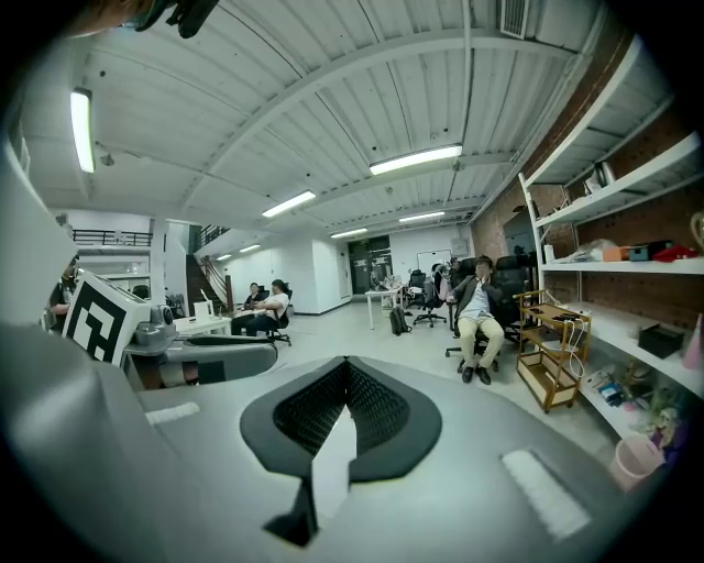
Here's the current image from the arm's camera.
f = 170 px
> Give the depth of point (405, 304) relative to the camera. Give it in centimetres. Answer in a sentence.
Point (405, 304) appears at a camera distance of 466.6 cm.
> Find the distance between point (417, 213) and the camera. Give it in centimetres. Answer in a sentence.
Point (417, 213) lies at roughly 408.2 cm from the camera.
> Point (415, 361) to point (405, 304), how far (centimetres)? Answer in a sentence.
A string stretched from point (415, 361) to point (405, 304) would measure 300.7 cm.
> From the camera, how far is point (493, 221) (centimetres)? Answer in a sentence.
The camera is separated from point (493, 221) by 303.9 cm.
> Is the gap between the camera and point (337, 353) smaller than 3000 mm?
yes
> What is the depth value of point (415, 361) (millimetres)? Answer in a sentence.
Point (415, 361) is at a depth of 1787 mm.
